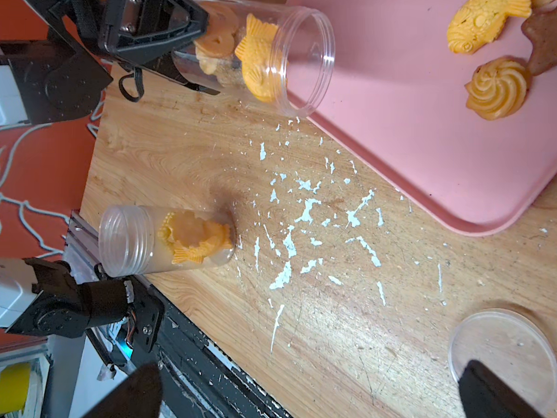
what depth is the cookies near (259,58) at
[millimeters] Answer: Estimated at 232 millimeters.
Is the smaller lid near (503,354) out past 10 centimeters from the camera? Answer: Yes.
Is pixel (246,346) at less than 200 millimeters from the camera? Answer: No.
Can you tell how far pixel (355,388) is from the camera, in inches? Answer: I'd estimate 10.8 inches.
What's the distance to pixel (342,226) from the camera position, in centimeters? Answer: The camera is 29.4 centimeters from pixel (342,226).
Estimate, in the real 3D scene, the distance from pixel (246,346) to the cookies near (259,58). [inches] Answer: roughly 11.2 inches
